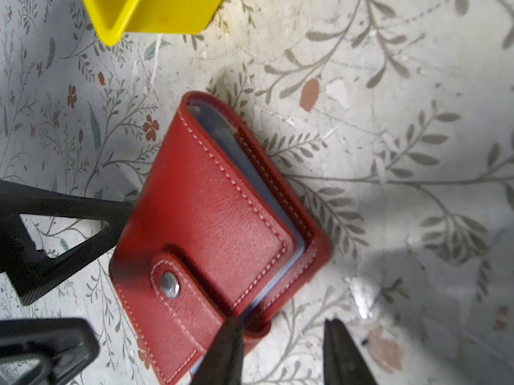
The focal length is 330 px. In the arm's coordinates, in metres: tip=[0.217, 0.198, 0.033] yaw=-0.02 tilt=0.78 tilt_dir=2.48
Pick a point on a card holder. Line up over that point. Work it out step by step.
Card holder: at (216, 226)
Going straight down, the gripper lands at: (331, 306)
Error right in the image ≈ -0.030 m
Error up in the image ≈ 0.026 m
Image right, in the arm's axes = (cos(yaw), sin(yaw)) = (cos(-0.02), sin(-0.02)) = (1.000, -0.020)
Image up, in the arm's axes = (-sin(yaw), cos(yaw)) = (0.020, 1.000)
Move = error right * image right + error up * image up = -0.030 * (1.000, -0.020) + 0.026 * (0.020, 1.000) = (-0.029, 0.027) m
Goal = tip + move = (0.217, 0.198) + (-0.029, 0.027) = (0.188, 0.225) m
Length of the move = sqrt((-0.029)^2 + 0.027^2) = 0.040 m
Lined up to begin with (within 0.02 m)? 0.040 >= 0.02, so no
